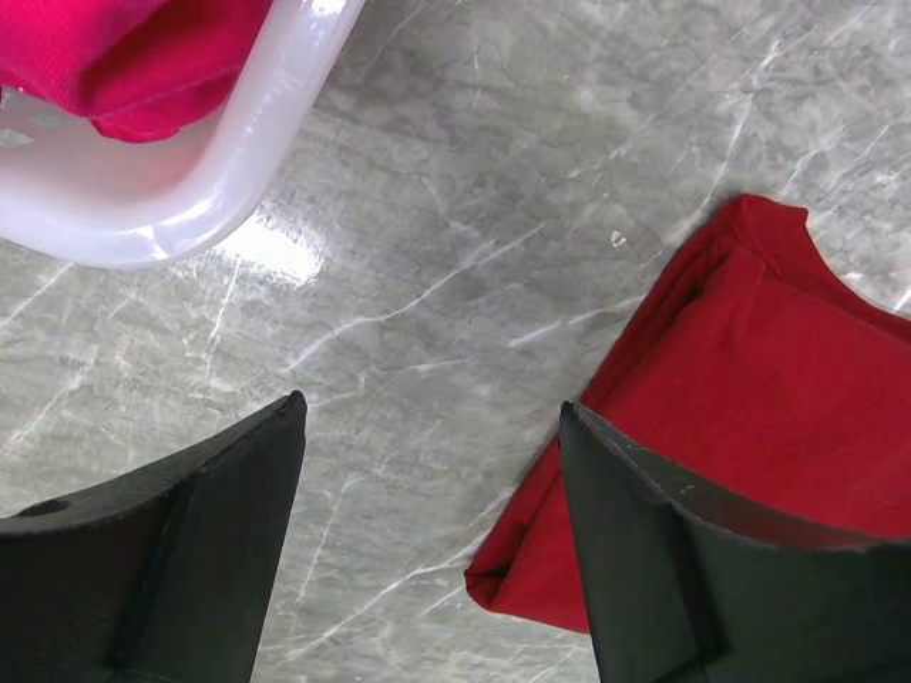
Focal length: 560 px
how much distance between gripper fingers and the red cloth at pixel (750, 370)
Roughly 19.1 cm.
